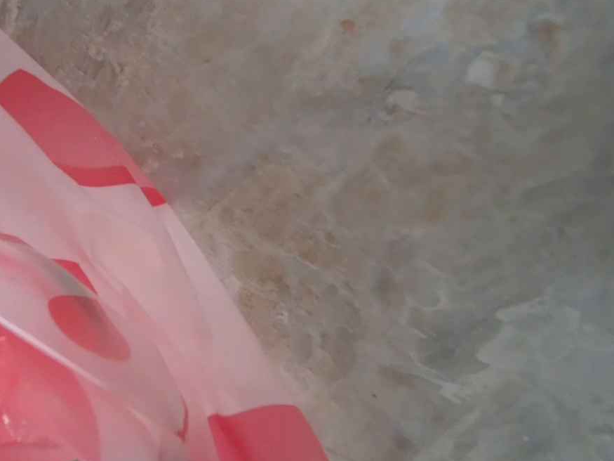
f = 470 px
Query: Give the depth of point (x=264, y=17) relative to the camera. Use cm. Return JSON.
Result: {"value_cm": 12.5}
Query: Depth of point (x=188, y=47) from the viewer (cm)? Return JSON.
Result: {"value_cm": 13.0}
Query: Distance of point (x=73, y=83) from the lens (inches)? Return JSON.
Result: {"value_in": 5.4}
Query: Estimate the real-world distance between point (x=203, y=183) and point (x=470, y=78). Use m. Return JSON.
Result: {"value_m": 0.071}
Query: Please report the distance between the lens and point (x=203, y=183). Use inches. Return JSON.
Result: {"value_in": 5.4}
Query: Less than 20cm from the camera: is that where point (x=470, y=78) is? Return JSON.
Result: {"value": true}
